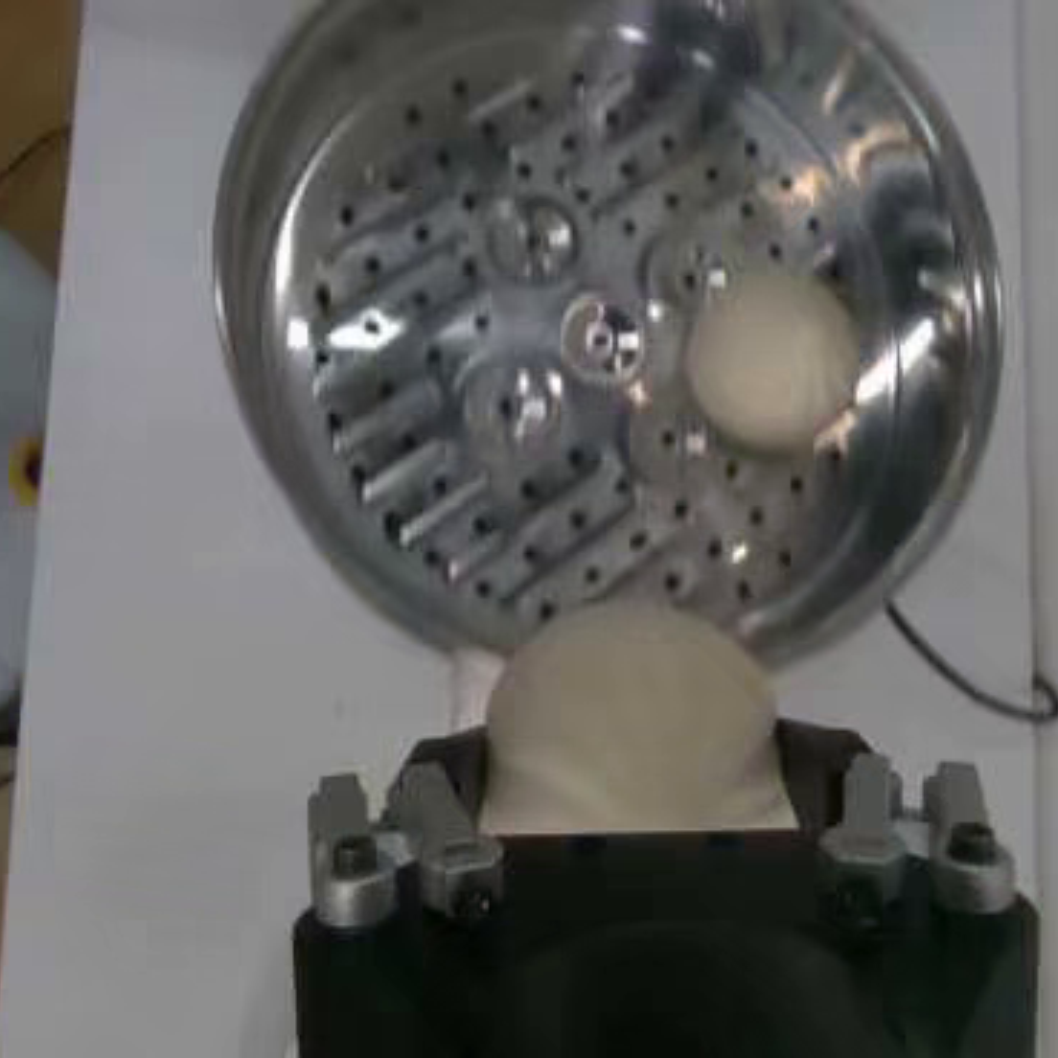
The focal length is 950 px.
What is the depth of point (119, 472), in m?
0.509
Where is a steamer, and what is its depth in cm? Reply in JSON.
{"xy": [610, 317], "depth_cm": 41.6}
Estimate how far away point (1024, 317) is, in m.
0.615
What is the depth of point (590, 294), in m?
0.416
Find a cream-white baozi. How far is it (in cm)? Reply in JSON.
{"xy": [628, 714], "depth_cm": 22.2}
